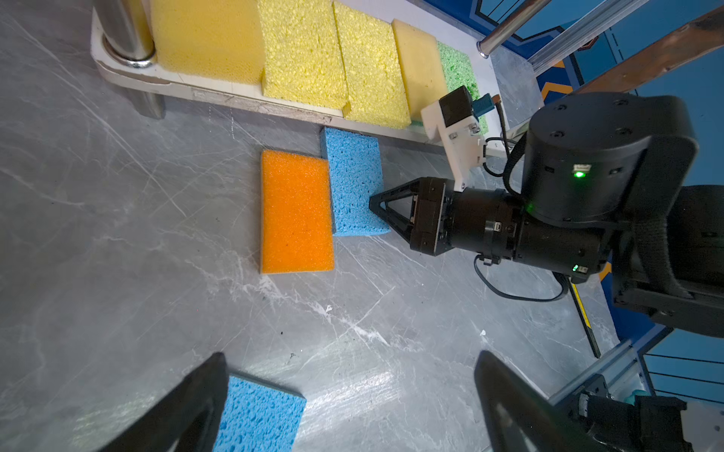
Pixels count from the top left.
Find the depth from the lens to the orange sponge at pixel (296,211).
Approx. 9.9 inches.
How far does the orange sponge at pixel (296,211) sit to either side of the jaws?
Left 2.1 inches.
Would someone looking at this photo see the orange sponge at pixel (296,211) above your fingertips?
Yes.
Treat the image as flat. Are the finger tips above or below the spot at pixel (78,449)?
Above.
